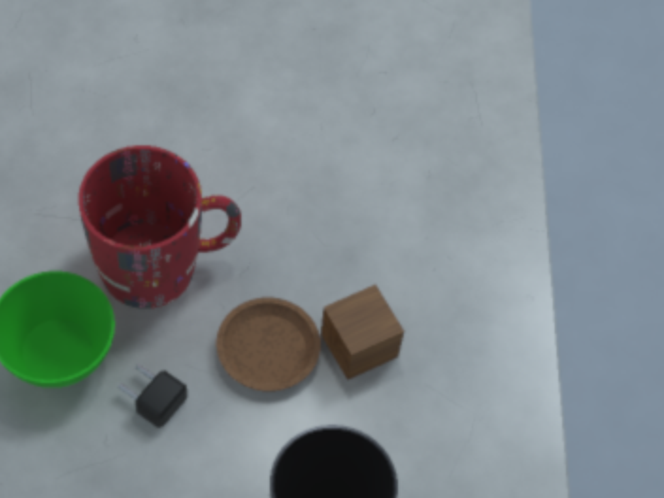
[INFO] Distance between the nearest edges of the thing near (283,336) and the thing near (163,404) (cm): 3.0
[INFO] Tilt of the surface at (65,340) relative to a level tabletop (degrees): 0
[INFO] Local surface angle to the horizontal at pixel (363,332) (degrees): 0
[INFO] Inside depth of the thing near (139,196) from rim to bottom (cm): 8.9
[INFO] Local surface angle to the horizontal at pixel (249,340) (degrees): 0
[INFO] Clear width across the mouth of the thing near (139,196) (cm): 7.8
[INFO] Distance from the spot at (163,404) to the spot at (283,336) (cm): 10.6
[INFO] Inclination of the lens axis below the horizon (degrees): 60
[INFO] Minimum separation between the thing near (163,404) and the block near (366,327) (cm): 10.6
